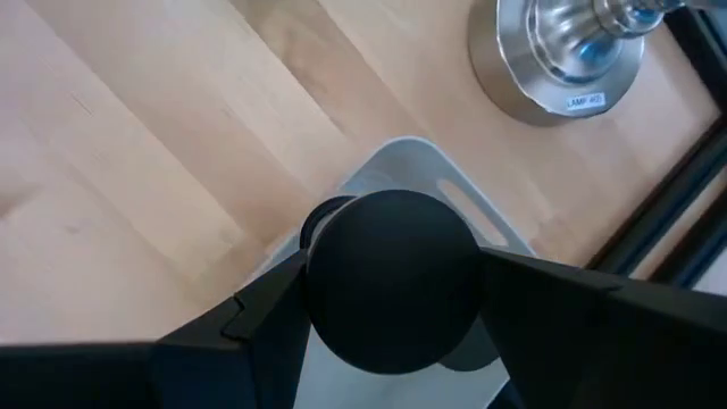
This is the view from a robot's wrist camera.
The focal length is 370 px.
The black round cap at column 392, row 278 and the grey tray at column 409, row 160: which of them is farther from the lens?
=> The grey tray.
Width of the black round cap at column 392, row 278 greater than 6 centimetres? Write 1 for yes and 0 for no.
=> 0
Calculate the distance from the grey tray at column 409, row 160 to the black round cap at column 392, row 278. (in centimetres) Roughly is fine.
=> 12 centimetres.
